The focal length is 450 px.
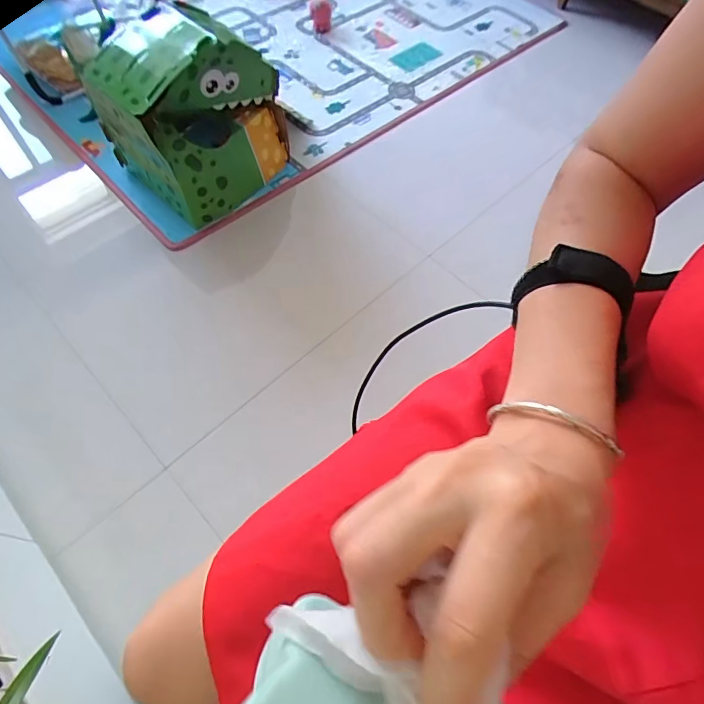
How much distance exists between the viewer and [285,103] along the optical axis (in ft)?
4.950

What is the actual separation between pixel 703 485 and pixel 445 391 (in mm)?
181

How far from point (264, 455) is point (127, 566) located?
0.322 metres

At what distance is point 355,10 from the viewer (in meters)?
1.815

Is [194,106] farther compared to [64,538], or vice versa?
[194,106]

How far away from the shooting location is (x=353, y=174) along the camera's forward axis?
156.2 centimetres

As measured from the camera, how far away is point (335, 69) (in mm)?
1682

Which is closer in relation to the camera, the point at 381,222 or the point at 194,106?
the point at 194,106

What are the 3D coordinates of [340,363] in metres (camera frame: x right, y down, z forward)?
(-0.028, 0.028, 1.132)

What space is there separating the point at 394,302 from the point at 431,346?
74.4cm

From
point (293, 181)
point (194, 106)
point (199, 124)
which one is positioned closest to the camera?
point (194, 106)

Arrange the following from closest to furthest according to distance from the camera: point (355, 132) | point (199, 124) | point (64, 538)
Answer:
point (64, 538), point (199, 124), point (355, 132)

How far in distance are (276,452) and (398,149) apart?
1200mm

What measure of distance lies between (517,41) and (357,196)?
1106mm

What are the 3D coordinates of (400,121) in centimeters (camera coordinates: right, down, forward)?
(17.1, -81.8, 158.5)

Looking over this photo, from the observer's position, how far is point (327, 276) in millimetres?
1938

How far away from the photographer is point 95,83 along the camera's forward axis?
3.238ft

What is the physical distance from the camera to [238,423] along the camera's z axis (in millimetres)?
1000

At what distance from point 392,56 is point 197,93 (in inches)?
41.16

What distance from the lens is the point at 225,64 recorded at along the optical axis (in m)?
1.051

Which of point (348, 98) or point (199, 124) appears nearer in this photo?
point (199, 124)

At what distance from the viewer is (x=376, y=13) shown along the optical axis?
1.830 meters

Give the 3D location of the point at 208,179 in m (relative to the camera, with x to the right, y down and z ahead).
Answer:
(-0.373, -0.450, 1.158)
